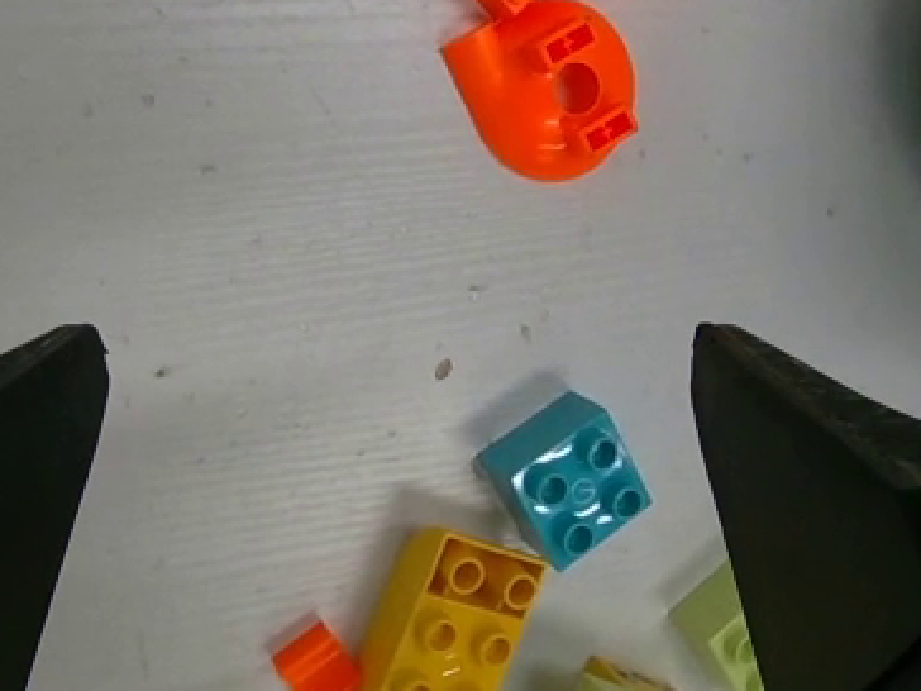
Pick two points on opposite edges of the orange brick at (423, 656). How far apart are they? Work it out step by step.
Actual span ≈ 3.6 cm
Edges: (366, 634), (500, 687)
Span in the image = √((500 − 366)² + (687 − 634)²) = 144 px
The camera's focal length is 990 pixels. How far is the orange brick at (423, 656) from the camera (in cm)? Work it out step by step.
Distance from the camera = focal length × actual span ÷ span in the image = 990 × 3.6 ÷ 144 = 24.8 cm
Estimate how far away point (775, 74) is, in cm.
28.2
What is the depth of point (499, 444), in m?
0.261
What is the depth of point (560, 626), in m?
0.276
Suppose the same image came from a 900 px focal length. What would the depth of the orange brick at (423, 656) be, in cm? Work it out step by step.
Distance from the camera = focal length × actual span ÷ span in the image = 900 × 3.6 ÷ 144 = 22.5 cm
